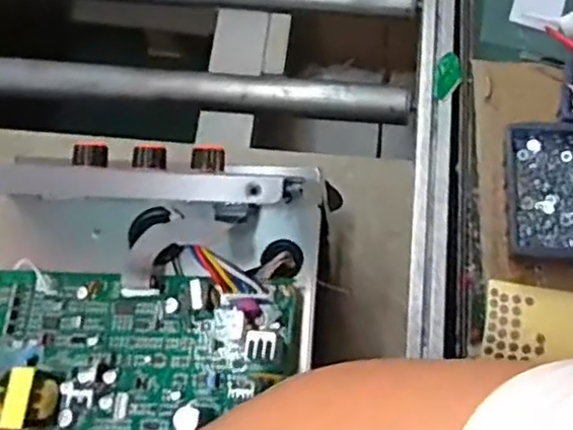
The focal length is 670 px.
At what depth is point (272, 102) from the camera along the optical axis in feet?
2.699

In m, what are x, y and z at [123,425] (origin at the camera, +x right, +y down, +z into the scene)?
(-0.099, 0.130, 0.461)

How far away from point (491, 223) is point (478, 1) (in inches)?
11.40

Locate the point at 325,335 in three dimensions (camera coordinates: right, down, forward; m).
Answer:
(0.043, 0.125, 0.728)

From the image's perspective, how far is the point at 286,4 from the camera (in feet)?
2.857

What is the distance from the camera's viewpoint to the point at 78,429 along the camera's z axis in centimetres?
46.4

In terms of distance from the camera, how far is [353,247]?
2.464ft

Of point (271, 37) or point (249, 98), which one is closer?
point (249, 98)

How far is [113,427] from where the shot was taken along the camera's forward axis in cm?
46.2

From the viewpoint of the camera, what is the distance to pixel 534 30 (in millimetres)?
767

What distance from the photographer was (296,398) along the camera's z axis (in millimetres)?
301

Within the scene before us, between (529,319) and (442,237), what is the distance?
128 millimetres

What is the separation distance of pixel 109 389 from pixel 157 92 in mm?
464

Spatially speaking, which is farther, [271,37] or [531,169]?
[271,37]

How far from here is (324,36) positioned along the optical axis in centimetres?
149.4

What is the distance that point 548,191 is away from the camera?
69.8cm

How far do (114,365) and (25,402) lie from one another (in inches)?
2.05

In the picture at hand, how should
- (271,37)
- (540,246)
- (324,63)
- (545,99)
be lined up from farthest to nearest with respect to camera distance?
(324,63), (271,37), (545,99), (540,246)

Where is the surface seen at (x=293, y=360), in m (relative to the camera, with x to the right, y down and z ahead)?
(0.007, 0.098, 0.475)

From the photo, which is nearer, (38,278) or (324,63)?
(38,278)

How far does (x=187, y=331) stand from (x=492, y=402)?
0.267 meters

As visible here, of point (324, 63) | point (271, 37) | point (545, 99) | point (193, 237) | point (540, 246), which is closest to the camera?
point (193, 237)

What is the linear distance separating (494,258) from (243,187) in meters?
0.423
